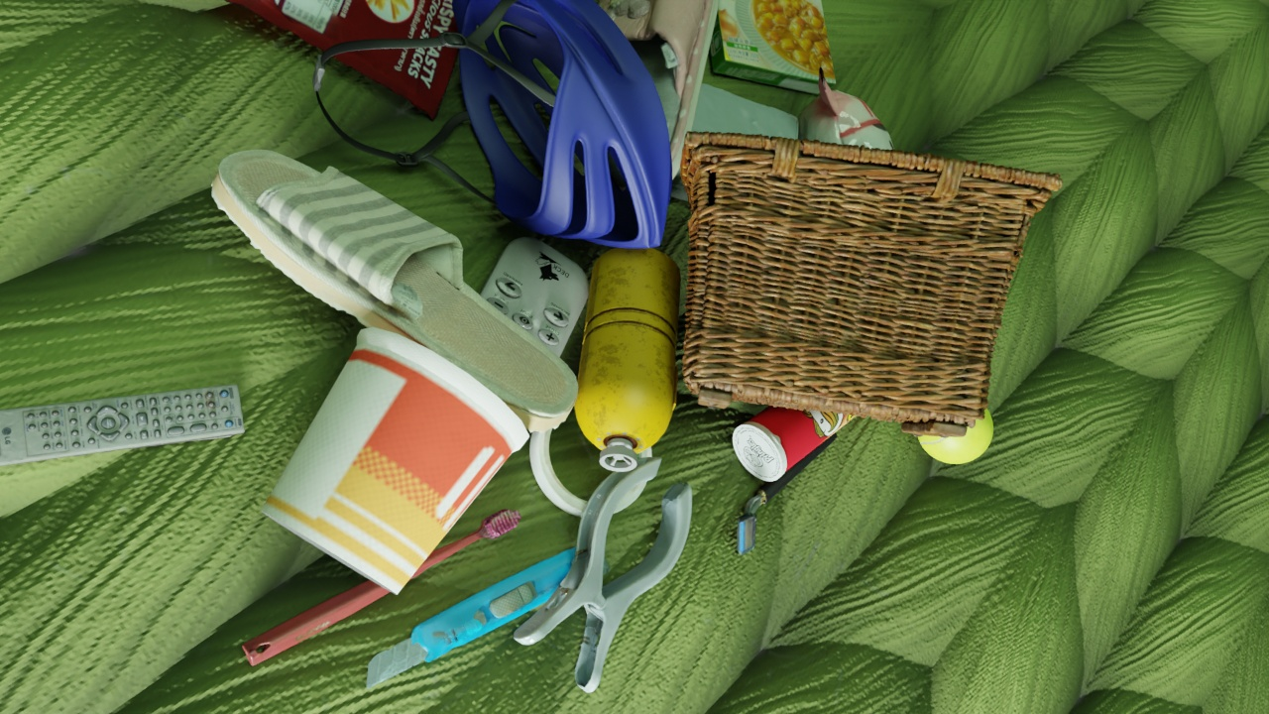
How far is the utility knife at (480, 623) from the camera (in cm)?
61.2
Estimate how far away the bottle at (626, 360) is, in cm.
65.9
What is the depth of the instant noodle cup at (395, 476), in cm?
55.7
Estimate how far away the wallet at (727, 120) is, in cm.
78.4
